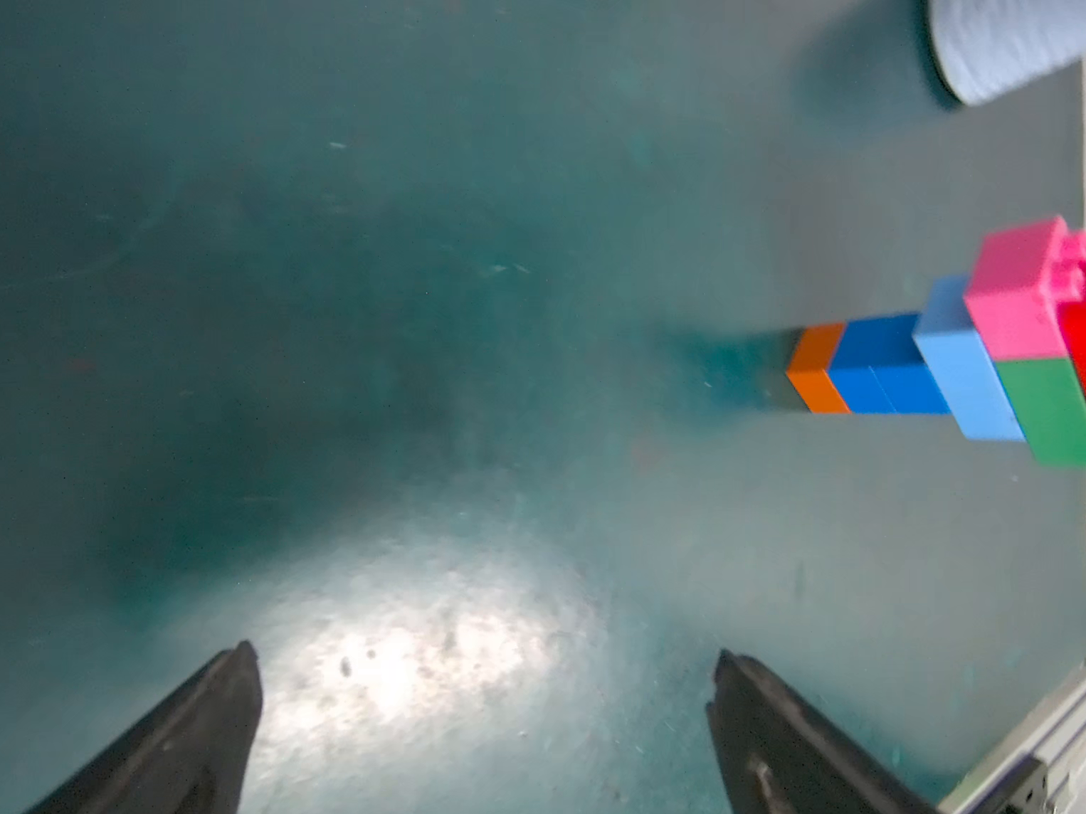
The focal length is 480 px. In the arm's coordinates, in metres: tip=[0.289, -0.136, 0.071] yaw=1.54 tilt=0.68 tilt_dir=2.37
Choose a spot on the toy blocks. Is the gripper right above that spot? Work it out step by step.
Toy blocks: pixel (993, 356)
Going straight down, the gripper lands at: (395, 591)
Offset right in the image ≈ 0.196 m
Offset up in the image ≈ 0.071 m
Image right, in the arm's axes = (cos(yaw), sin(yaw)) = (cos(1.54), sin(1.54)) = (0.031, 1.000)
Image up, in the arm's axes = (-sin(yaw), cos(yaw)) = (-1.000, 0.031)
Move = offset right · image right + offset up · image up = 0.196 · (0.031, 1.000) + 0.071 · (-1.000, 0.031) = (-0.065, 0.198) m
Target = tip + move = (0.289, -0.136) + (-0.065, 0.198) = (0.224, 0.062) m
Distance to move = √((-0.065)² + 0.198²) = 0.208 m
Lined up (within 0.02 m)? 0.208 ≥ 0.02, so no
